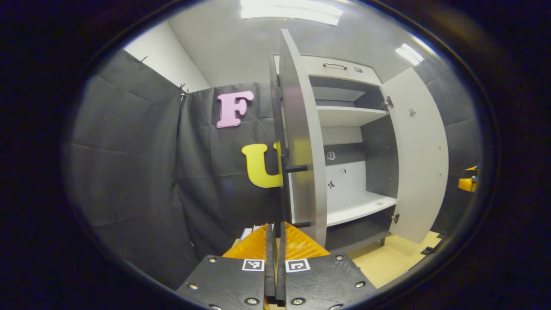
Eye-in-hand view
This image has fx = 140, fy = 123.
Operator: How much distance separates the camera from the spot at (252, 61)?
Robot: 143.9 cm
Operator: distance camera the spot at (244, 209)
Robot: 89.6 cm
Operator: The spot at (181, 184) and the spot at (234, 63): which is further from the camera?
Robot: the spot at (234, 63)
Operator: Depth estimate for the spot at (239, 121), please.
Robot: 91.2 cm
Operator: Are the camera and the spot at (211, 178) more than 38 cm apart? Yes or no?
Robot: yes
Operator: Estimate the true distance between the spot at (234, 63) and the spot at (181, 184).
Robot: 184.4 cm
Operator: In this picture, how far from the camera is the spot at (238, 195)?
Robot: 89.2 cm
